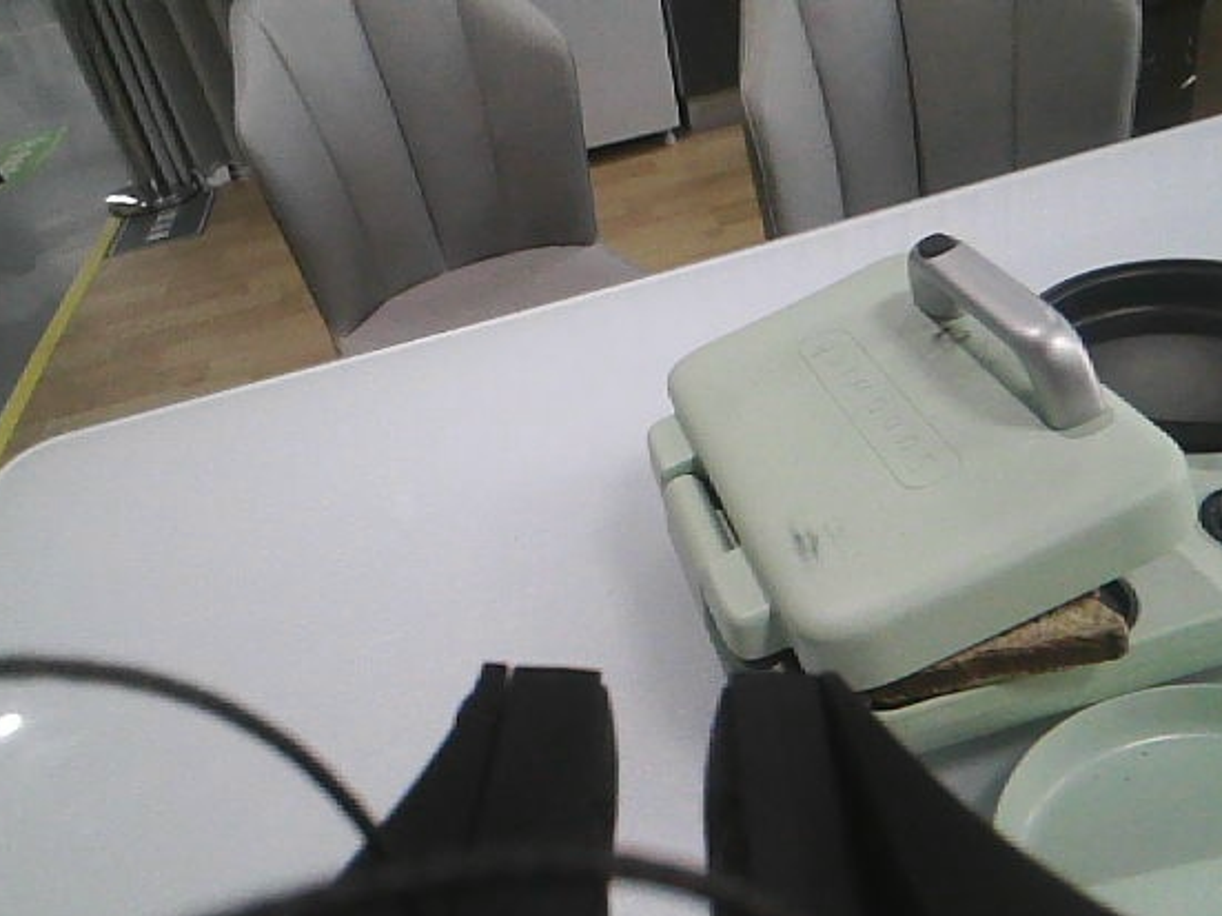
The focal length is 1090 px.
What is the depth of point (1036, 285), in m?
0.792
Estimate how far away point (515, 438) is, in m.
0.743
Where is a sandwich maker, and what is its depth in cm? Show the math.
Position in the image: (903, 466)
Edge pixels: (962, 243), (1093, 702)
Size in the image = √((1093 - 962)² + (702 - 243)²) = 477 px
Real size ≈ 20.9 cm
Distance = focal length · real size / size in the image = 1090 · 20.9 / 477 = 47.8 cm
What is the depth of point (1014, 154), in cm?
138.4
